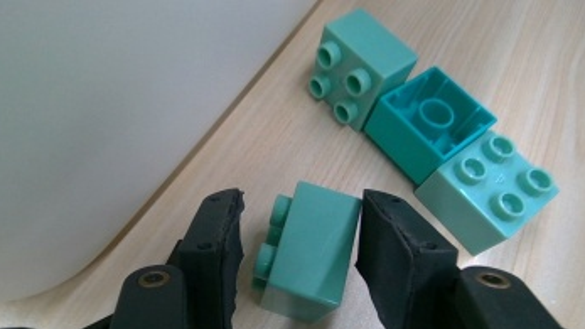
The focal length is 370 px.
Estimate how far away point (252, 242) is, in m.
0.128
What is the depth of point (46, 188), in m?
0.075
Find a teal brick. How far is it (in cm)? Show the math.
Location: (486, 191)
Edges: (447, 228), (523, 157)
Size in the image = √((523 − 447)² + (228 − 157)²) = 104 px
Actual size ≈ 3.6 cm
Distance from the camera = focal length × actual size / size in the image = 370 × 3.6 / 104 = 12.8 cm
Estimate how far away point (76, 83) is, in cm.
6.8
